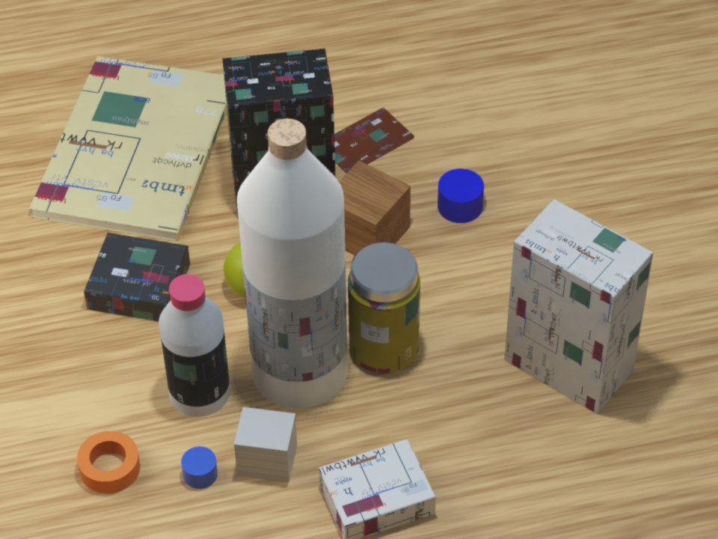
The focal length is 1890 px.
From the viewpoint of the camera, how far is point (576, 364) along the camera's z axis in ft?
5.474

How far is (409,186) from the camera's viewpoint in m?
1.797

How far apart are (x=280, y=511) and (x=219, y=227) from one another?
335 mm

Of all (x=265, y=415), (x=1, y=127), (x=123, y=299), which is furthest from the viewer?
(x=1, y=127)

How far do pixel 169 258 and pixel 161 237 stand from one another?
2.30 inches

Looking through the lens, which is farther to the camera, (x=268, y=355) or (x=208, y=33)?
(x=208, y=33)

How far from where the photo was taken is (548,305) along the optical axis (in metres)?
1.638

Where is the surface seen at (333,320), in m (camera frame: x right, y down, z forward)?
(-0.022, 0.044, 1.632)

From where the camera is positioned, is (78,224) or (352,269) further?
(78,224)

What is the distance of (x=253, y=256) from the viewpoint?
5.130ft

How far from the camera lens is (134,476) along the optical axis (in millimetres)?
1651

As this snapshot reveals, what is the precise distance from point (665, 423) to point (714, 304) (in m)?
0.149

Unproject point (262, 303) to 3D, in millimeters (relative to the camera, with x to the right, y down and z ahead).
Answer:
(-82, 29, 1604)

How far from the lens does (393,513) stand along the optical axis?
1604 mm

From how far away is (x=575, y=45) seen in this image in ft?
6.582

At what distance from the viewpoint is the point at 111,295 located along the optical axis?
1755mm

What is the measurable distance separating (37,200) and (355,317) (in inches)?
14.74
